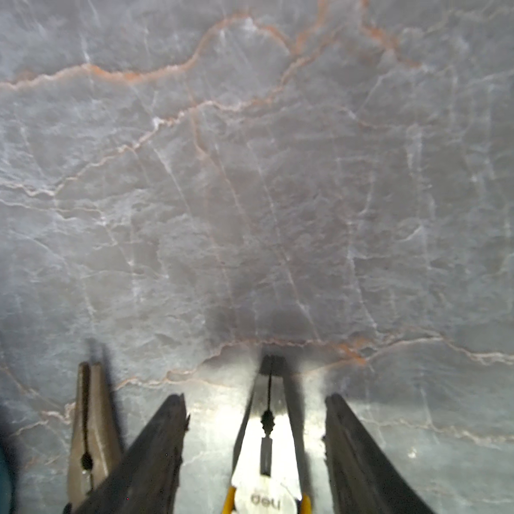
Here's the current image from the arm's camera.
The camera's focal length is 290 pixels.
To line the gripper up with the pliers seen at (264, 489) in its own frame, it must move 2 cm down.
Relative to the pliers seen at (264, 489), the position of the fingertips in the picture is higher.
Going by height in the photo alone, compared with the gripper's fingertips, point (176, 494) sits lower.
